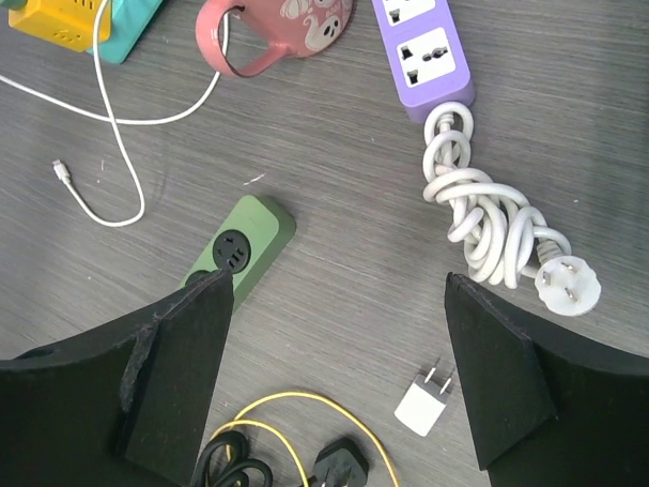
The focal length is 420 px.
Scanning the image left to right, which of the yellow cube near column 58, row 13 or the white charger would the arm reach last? the white charger
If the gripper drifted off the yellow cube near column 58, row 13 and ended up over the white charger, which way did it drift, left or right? right
